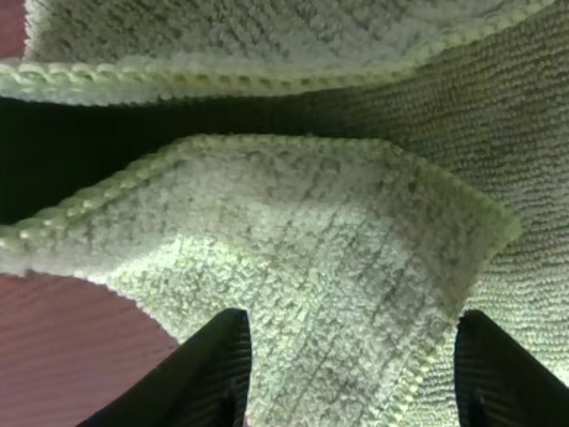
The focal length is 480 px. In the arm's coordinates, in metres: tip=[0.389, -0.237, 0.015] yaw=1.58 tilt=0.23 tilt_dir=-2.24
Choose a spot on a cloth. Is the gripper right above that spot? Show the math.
Cloth: pixel (559, 41)
Spot straight below the gripper: (347, 314)
Error right in the picture ≈ 0.037 m
Error up in the picture ≈ 0.057 m
Picture right, in the arm's axes = (cos(yaw), sin(yaw)) = (cos(1.58), sin(1.58)) = (-0.009, 1.000)
Picture up, in the arm's axes = (-sin(yaw), cos(yaw)) = (-1.000, -0.009)
Move = error right * picture right + error up * picture up = 0.037 * (-0.009, 1.000) + 0.057 * (-1.000, -0.009) = (-0.057, 0.036) m
Target = tip + move = (0.389, -0.237) + (-0.057, 0.036) = (0.332, -0.201) m
Length of the move = sqrt((-0.057)^2 + 0.036^2) = 0.067 m
Lined up (within 0.02 m)? 0.067 >= 0.02, so no
